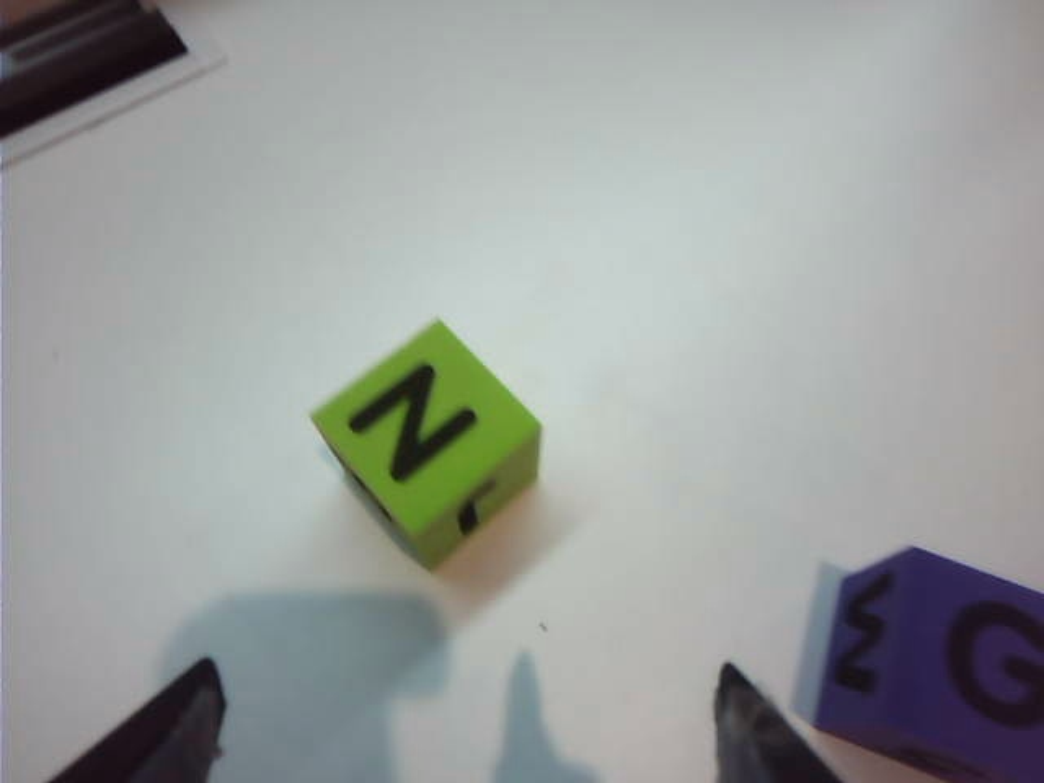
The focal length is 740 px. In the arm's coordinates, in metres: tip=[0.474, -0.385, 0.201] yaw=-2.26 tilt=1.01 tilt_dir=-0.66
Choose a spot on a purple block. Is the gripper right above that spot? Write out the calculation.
Purple block: pixel (933, 677)
Spot straight below the gripper: (514, 758)
Gap right in the image ≈ 0.111 m
Gap up in the image ≈ 0.020 m
Image right, in the arm's axes = (cos(yaw), sin(yaw)) = (cos(-2.26), sin(-2.26)) = (-0.636, -0.772)
Image up, in the arm's axes = (-sin(yaw), cos(yaw)) = (0.772, -0.636)
Move = gap right * image right + gap up * image up = 0.111 * (-0.636, -0.772) + 0.020 * (0.772, -0.636) = (-0.055, -0.098) m
Target = tip + move = (0.474, -0.385) + (-0.055, -0.098) = (0.419, -0.483) m
Distance to move = sqrt((-0.055)^2 + (-0.098)^2) = 0.112 m
Lined up (within 0.02 m)? 0.112 >= 0.02, so no
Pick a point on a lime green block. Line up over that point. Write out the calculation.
Lime green block: pixel (436, 439)
Spot straight below the gripper: (514, 758)
Gap right in the image ≈ -0.023 m
Gap up in the image ≈ 0.080 m
Image right, in the arm's axes = (cos(yaw), sin(yaw)) = (cos(-2.26), sin(-2.26)) = (-0.636, -0.772)
Image up, in the arm's axes = (-sin(yaw), cos(yaw)) = (0.772, -0.636)
Move = gap right * image right + gap up * image up = -0.023 * (-0.636, -0.772) + 0.080 * (0.772, -0.636) = (0.076, -0.033) m
Target = tip + move = (0.474, -0.385) + (0.076, -0.033) = (0.550, -0.418) m
Distance to move = sqrt(0.076^2 + (-0.033)^2) = 0.083 m
Lined up already (within 0.02 m)? 0.083 >= 0.02, so no
